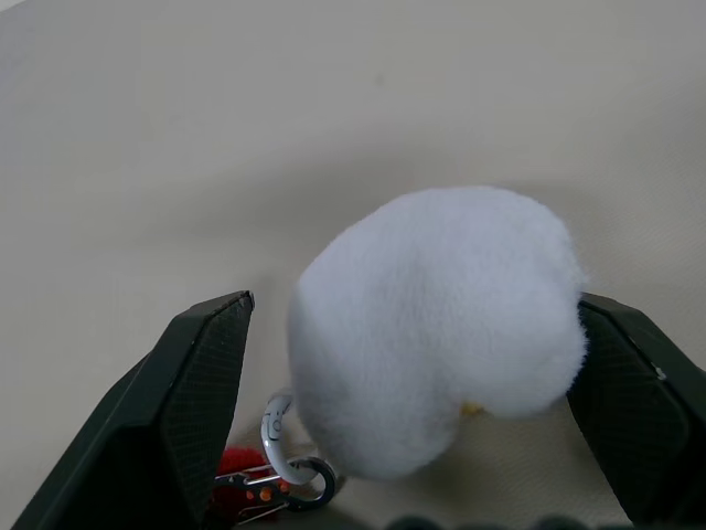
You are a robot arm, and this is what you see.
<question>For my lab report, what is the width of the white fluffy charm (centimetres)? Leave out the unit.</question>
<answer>4</answer>
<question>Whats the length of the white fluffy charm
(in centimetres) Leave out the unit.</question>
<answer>6</answer>
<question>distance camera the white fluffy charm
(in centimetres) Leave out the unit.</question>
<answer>7</answer>
